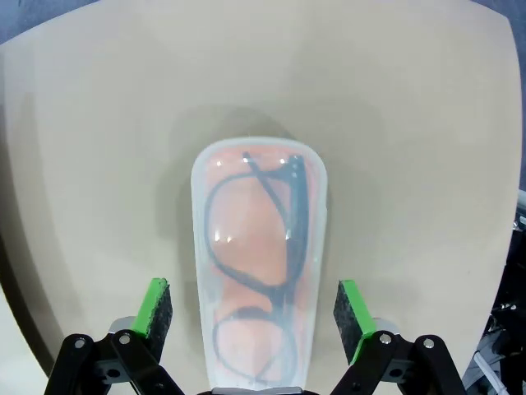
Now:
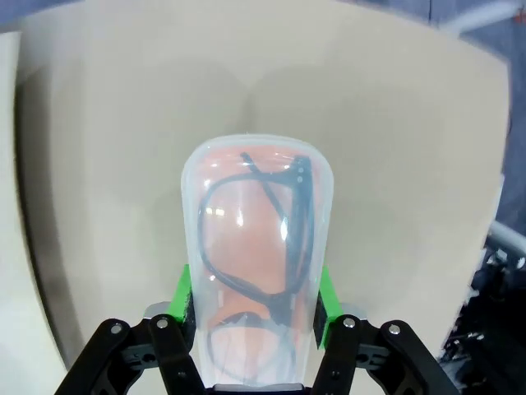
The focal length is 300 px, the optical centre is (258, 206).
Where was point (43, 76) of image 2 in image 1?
[0, 119]
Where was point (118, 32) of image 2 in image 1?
[57, 59]
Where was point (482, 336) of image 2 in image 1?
[514, 307]
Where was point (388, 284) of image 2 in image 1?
[403, 299]
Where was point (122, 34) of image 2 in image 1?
[61, 61]
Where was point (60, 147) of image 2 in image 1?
[26, 191]
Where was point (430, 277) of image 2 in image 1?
[452, 284]
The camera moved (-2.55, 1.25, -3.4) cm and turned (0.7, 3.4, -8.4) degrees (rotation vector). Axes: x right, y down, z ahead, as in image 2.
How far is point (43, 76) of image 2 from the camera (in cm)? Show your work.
In image 1: (0, 119)
Lens distortion: too large to triangulate
Depth by eye ≈ 19.8 cm
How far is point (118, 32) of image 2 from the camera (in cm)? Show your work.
In image 1: (57, 59)
Lens distortion: too large to triangulate
Depth by eye ≈ 18.1 cm
